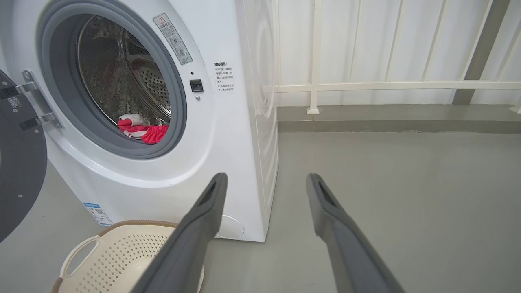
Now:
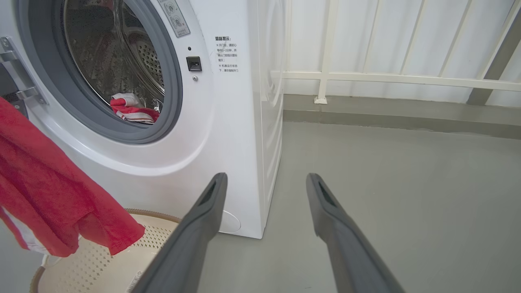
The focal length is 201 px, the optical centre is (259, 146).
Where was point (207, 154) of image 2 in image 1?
[210, 164]
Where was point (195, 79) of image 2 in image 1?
[198, 98]
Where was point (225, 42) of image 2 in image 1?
[222, 66]
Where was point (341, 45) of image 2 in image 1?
[328, 58]
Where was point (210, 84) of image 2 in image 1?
[210, 102]
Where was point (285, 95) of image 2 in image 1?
[278, 108]
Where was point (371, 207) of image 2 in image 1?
[367, 206]
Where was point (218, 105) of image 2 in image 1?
[218, 119]
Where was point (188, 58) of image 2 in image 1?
[191, 81]
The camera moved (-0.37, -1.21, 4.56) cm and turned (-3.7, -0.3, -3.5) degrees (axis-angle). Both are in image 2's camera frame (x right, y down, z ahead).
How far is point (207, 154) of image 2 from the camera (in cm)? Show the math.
Same point in image 1: (210, 164)
Lens distortion: small
With the camera's turn undone = (210, 164) rotated by (3.7, 0.3, 3.5) degrees = (211, 148)
Disparity in y = 148 - 154 = -6 px, too small to triangulate
Depth by eye ≈ 39.1 cm
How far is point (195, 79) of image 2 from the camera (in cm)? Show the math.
Same point in image 1: (198, 98)
Lens distortion: small
With the camera's turn undone = (198, 98) rotated by (3.7, 0.3, 3.5) degrees = (202, 80)
Disparity in x = 202 - 195 = 7 px, too small to triangulate
Depth by eye ≈ 32.6 cm
